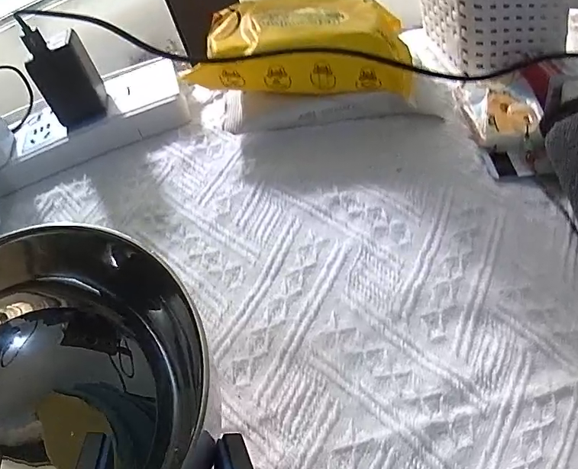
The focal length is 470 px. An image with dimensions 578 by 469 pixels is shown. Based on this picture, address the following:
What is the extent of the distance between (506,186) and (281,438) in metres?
0.191

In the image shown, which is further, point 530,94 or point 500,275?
point 530,94

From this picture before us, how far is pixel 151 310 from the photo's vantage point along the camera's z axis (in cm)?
14.5

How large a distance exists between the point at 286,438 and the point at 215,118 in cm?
24.1

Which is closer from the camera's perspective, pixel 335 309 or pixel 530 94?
pixel 335 309

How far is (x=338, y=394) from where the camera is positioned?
19.5 cm

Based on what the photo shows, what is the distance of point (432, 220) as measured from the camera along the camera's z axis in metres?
0.250

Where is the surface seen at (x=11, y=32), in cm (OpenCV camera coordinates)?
(-103.0, -87.7, 153.4)

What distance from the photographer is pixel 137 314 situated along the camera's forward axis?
0.489ft

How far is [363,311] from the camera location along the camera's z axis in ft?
0.724

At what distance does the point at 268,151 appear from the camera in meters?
0.308

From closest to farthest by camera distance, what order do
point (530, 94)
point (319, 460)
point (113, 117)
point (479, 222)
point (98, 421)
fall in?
point (98, 421), point (319, 460), point (479, 222), point (530, 94), point (113, 117)

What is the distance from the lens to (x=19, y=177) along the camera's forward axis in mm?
328

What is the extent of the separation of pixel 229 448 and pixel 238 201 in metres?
0.194

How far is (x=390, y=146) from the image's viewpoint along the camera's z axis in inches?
11.55

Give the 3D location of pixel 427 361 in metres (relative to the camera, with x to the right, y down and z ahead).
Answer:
(0.064, 0.053, 0.199)

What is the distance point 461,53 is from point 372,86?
82 millimetres
